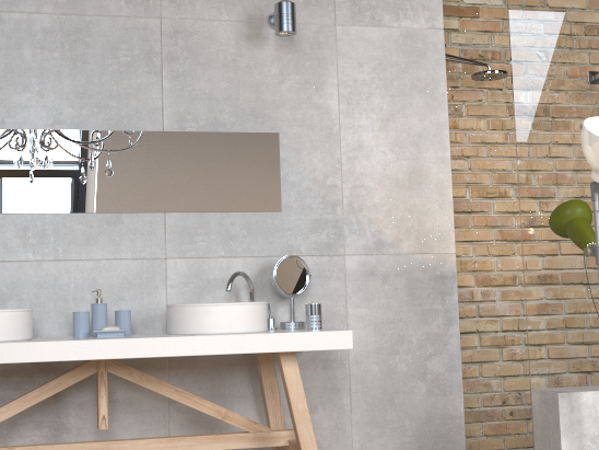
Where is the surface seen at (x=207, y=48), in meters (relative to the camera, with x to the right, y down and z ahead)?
(-0.44, -0.83, 4.56)

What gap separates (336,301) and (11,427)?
1588mm

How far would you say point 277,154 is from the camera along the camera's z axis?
181 inches

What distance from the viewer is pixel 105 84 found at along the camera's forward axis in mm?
4399

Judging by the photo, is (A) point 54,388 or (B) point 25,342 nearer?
(B) point 25,342

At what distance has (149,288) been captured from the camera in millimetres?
4383

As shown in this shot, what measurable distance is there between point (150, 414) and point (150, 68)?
158 centimetres

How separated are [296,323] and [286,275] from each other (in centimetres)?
23

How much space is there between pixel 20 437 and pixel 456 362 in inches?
82.1

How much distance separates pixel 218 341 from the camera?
388cm

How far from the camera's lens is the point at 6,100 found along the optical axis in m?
4.26

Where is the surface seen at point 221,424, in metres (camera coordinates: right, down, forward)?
(-0.36, 0.91, 4.43)

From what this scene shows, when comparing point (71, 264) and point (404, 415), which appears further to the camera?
point (404, 415)

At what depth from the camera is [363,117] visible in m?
4.76

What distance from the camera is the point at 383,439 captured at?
4652mm

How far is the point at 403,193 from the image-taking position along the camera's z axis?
15.7ft

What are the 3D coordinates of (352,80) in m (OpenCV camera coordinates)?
(0.26, -0.71, 4.76)

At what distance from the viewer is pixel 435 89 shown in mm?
4887

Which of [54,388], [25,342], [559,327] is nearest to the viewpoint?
[25,342]

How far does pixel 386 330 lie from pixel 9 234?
5.99 feet

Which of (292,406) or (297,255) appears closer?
(292,406)

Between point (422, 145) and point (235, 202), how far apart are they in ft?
3.28

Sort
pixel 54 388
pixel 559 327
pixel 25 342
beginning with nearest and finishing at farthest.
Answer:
pixel 25 342, pixel 54 388, pixel 559 327
